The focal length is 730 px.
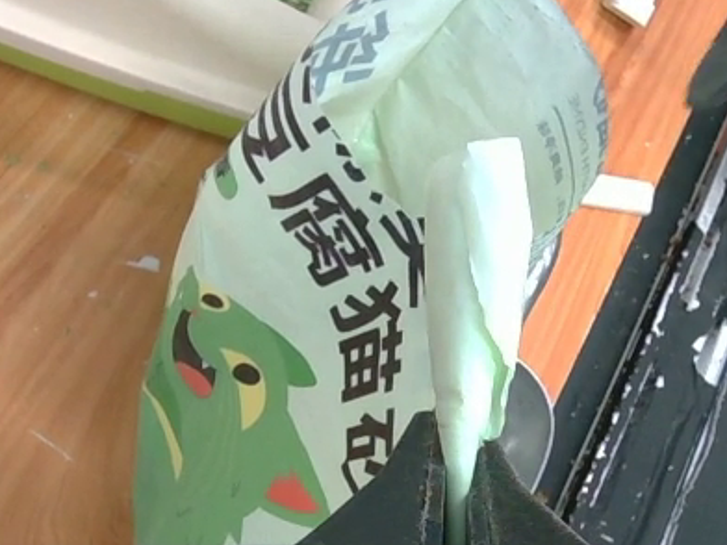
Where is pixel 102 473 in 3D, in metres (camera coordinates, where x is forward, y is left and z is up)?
(0.337, 0.117, -0.092)

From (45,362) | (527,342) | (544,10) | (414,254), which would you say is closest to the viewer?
(414,254)

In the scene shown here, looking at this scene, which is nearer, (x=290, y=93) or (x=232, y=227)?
(x=290, y=93)

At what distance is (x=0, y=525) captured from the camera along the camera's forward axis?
12.63 inches

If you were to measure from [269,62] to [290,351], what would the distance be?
15.1cm

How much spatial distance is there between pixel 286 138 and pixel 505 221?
0.287 feet

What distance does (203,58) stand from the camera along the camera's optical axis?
30.7cm

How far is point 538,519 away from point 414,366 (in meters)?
0.080

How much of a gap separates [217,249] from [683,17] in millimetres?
454

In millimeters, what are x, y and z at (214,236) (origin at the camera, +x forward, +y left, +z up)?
(216, 42, 10)

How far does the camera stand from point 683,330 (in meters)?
0.452

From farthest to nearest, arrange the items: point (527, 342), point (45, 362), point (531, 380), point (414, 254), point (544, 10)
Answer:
point (527, 342)
point (531, 380)
point (45, 362)
point (544, 10)
point (414, 254)

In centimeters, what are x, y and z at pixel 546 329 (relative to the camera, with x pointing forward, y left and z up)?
(42.2, -10.9, -3.4)

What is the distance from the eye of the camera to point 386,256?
170 millimetres

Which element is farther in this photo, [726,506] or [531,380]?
[726,506]

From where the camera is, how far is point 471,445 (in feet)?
0.380

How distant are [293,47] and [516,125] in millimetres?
158

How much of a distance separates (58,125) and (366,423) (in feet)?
0.875

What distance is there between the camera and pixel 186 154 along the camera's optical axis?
0.390 meters

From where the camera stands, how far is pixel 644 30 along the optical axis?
0.511 m

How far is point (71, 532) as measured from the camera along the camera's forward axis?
1.072 feet

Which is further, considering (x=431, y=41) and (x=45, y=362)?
(x=45, y=362)

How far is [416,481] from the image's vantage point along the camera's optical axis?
103 millimetres
